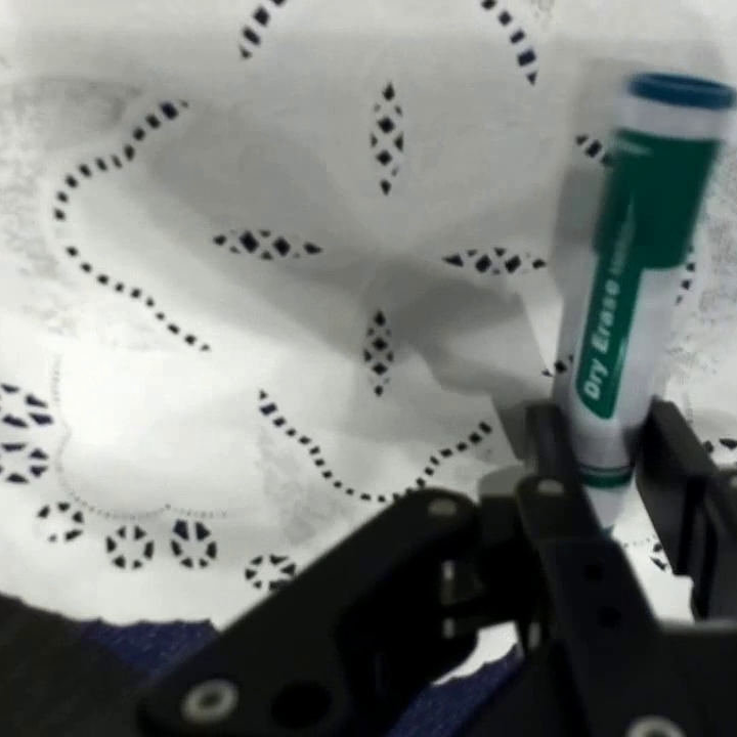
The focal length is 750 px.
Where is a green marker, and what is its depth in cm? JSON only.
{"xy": [674, 119], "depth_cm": 12.6}
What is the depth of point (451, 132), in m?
0.14
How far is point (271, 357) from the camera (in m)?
0.16
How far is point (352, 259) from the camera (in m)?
0.15
